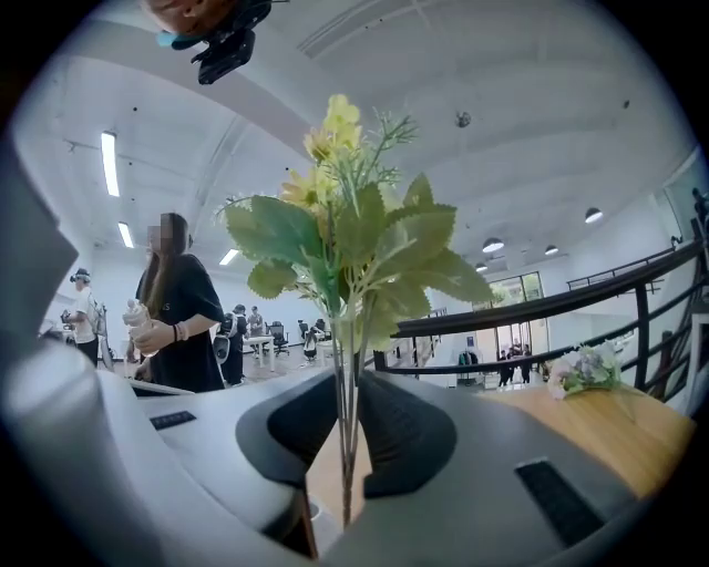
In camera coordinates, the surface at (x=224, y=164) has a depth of 1.71m.
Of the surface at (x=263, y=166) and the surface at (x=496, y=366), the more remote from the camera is the surface at (x=263, y=166).
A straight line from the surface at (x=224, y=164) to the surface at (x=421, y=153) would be 3.01m long.
